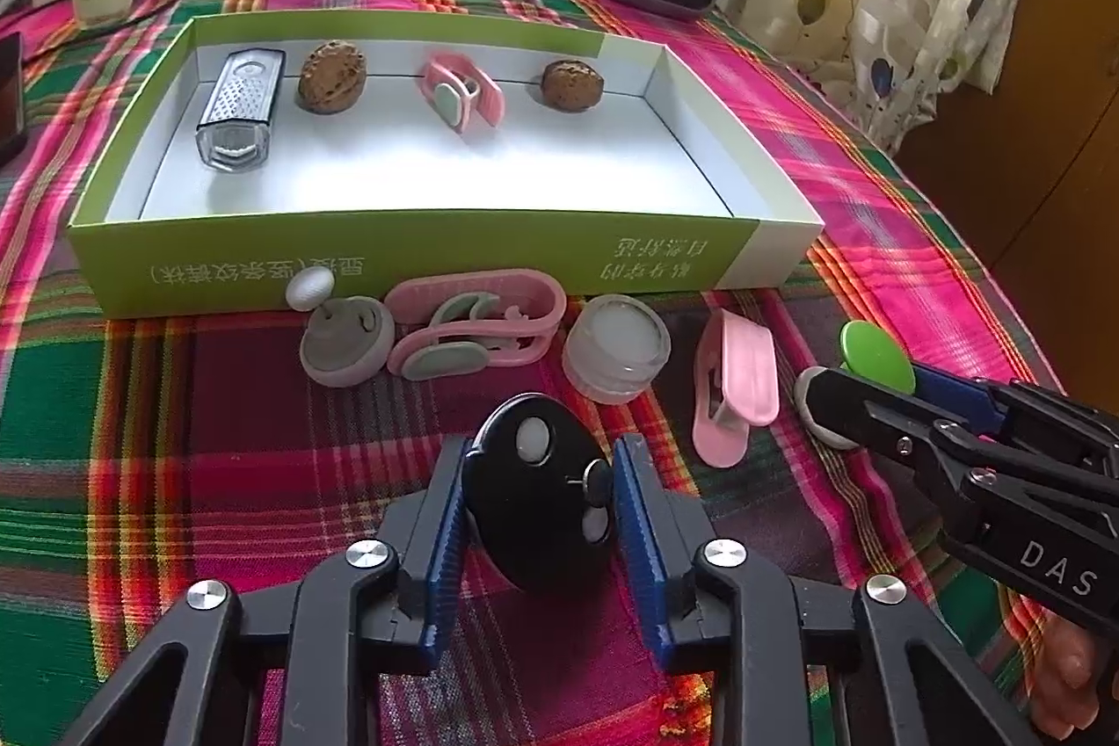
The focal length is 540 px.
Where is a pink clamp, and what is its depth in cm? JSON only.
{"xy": [737, 388], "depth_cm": 13.4}
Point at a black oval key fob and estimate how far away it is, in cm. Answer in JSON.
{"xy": [544, 498], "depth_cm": 10.5}
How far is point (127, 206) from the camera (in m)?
0.13
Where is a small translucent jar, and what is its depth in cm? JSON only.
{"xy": [619, 349], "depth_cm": 14.2}
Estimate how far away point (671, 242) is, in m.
0.16
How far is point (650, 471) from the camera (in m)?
0.10
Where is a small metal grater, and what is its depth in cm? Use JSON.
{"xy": [238, 112], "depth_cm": 15.6}
